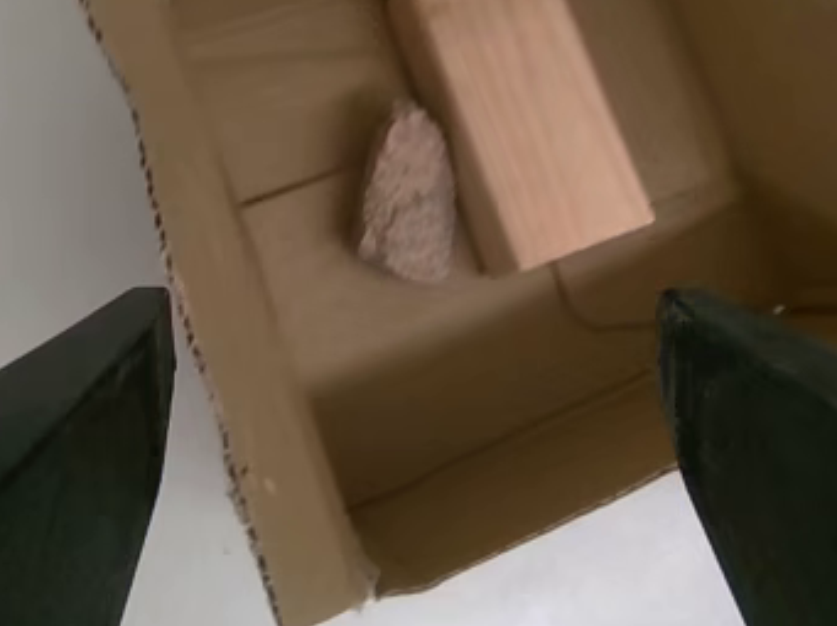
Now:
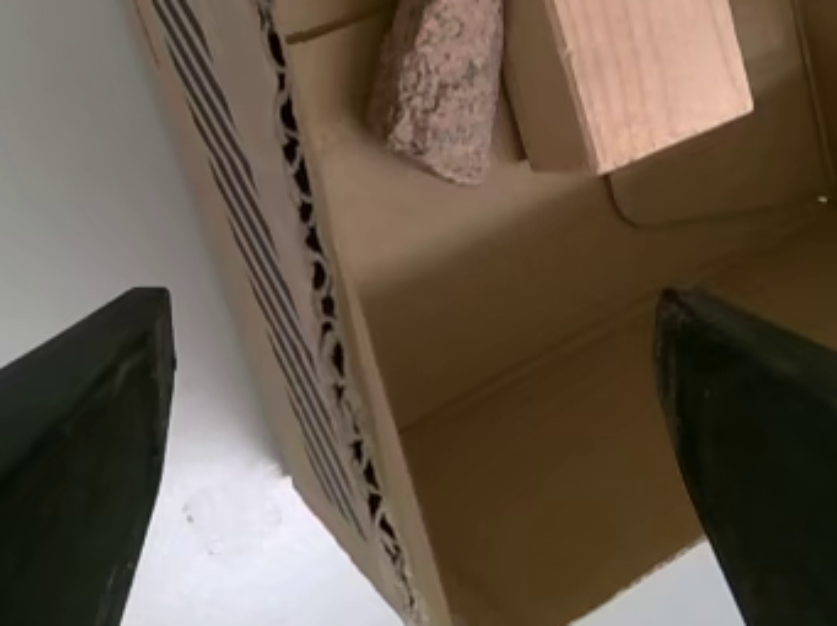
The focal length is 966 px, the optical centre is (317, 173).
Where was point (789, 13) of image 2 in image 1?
[717, 155]
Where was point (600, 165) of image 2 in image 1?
[522, 264]
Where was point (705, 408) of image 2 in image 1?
on the gripper
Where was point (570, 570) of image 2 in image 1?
[468, 547]
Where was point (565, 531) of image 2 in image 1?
[477, 528]
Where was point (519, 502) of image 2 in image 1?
[455, 517]
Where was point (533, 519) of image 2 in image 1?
[459, 525]
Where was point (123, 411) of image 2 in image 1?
on the gripper
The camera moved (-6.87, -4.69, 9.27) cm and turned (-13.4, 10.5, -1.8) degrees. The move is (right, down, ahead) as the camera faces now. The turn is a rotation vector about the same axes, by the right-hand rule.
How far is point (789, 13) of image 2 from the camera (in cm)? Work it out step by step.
Match in image 1: (717, 155)
Lens distortion: small
Corrected for the turn = (717, 155) rotated by (13.4, -10.5, 1.8) degrees = (534, -59)
Disparity in x = 534 − 789 = -255 px
Pixels from centre = 534 − 317 = 217 px
Depth = (focal length × move right − pixels from centre × move ahead) / disparity = (966 × (-6.87) − 217 × 9.27) / (-255) = (-6636.42 − 2011.59) / (-255) = -8648.01 / (-255) = 33.9 cm
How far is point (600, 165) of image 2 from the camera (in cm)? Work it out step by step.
Match in image 1: (522, 264)
Lens distortion: small
Corrected for the turn = (522, 264) rotated by (13.4, -10.5, 1.8) degrees = (342, 40)
Disparity in x = 342 − 600 = -258 px
Pixels from centre = 342 − 317 = 25 px
Depth = (focal length × move right − pixels from centre × move ahead) / disparity = (966 × (-6.87) − 25 × 9.27) / (-258) = (-6636.42 − 231.75) / (-258) = -6868.17 / (-258) = 26.6 cm
